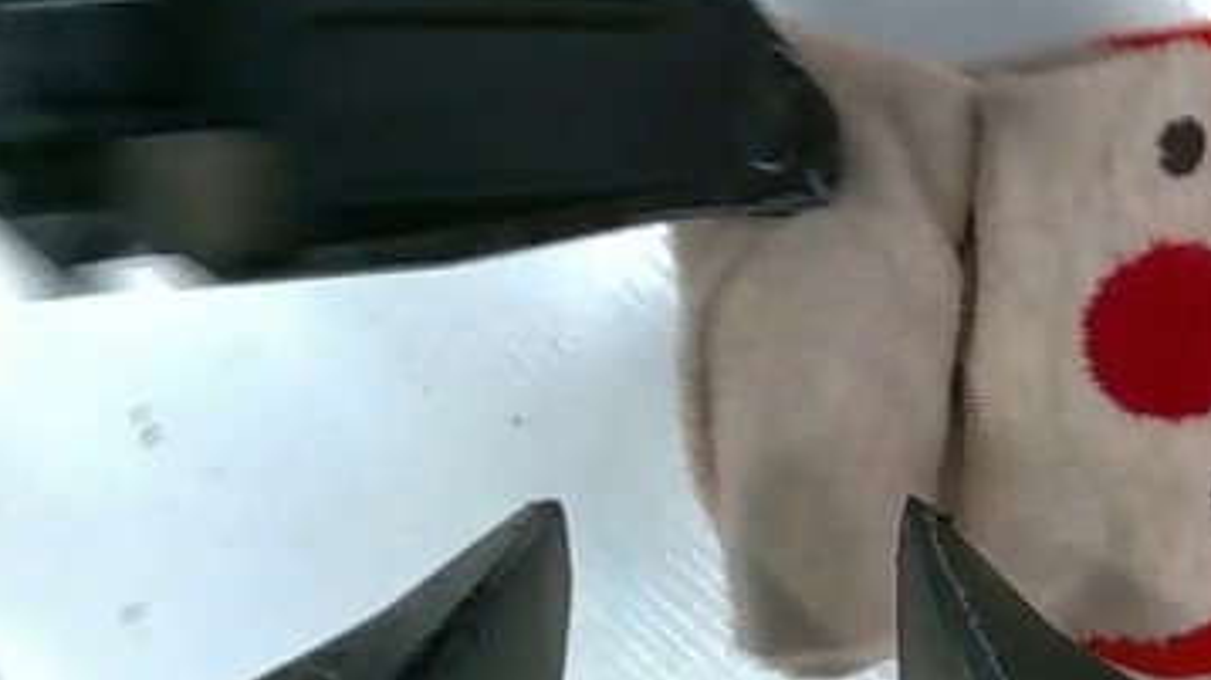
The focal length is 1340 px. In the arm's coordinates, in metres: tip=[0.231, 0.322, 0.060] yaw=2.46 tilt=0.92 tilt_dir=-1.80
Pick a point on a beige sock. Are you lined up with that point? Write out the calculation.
Beige sock: at (820, 316)
Going straight down, the gripper lands at: (823, 514)
Offset right in the image ≈ -0.001 m
Offset up in the image ≈ 0.025 m
Image right, in the arm's axes = (cos(yaw), sin(yaw)) = (cos(2.46), sin(2.46)) = (-0.777, 0.630)
Image up, in the arm's axes = (-sin(yaw), cos(yaw)) = (-0.630, -0.777)
Move = offset right · image right + offset up · image up = -0.001 · (-0.777, 0.630) + 0.025 · (-0.630, -0.777) = (-0.015, -0.020) m
Goal = tip + move = (0.231, 0.322) + (-0.015, -0.020) = (0.216, 0.302) m
Length of the move = √((-0.015)² + (-0.020)²) = 0.025 m
Lined up (within 0.02 m)? 0.025 ≥ 0.02, so no
